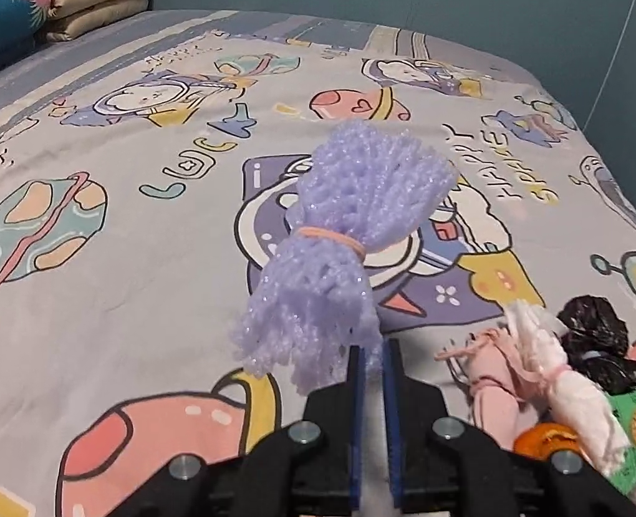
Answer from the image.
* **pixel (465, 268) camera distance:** 12.4 inches
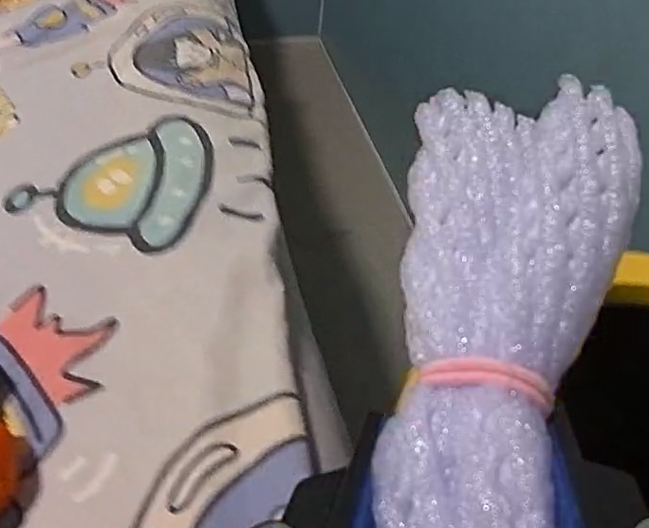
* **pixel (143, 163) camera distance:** 17.4 inches
